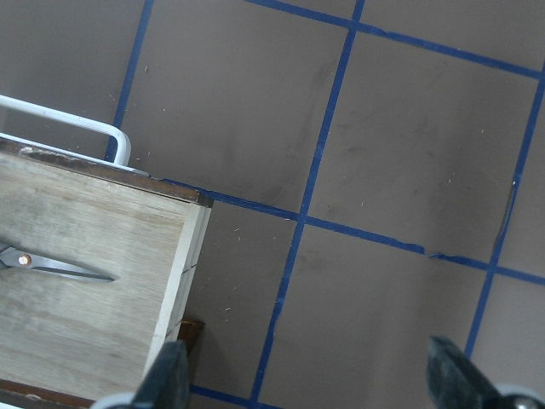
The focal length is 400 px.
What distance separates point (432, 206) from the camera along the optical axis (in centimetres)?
47.4

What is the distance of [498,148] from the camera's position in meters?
0.470

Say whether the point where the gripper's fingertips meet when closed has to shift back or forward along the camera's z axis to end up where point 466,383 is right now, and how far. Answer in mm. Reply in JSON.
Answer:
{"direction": "back", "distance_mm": 47}

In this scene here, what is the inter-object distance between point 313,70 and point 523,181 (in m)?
0.283

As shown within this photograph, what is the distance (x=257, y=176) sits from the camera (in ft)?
1.555

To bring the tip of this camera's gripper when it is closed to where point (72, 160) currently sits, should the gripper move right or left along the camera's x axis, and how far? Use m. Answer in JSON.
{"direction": "left", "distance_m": 0.160}

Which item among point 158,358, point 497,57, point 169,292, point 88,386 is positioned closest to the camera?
point 158,358

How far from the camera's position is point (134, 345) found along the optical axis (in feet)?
1.162

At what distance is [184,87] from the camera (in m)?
0.470

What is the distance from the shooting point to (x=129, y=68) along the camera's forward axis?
47.0 cm

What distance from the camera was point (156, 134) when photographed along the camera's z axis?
1.553 ft

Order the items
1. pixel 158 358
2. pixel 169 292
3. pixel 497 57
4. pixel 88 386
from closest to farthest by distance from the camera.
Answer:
pixel 158 358
pixel 169 292
pixel 88 386
pixel 497 57

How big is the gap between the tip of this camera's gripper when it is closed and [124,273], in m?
0.243

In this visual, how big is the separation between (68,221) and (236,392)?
11.30 inches

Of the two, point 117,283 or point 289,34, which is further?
point 289,34

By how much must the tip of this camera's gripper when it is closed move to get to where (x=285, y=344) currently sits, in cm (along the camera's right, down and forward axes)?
(0.3, 11.1, 32.2)

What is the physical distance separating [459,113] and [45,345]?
19.62 inches

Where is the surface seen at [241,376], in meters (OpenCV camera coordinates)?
(-0.039, 0.209, 0.485)

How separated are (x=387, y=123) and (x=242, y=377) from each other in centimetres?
35.5

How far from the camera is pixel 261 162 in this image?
0.473 meters

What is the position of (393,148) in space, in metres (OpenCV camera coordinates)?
(0.143, -0.068, 0.471)

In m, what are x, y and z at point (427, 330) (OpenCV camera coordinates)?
(0.187, 0.151, 0.481)

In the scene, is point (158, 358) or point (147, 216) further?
point (147, 216)

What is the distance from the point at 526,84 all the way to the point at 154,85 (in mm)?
442

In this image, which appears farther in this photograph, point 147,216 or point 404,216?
point 404,216

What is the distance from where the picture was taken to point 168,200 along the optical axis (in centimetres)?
33.5

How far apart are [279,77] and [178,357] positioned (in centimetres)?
39.3
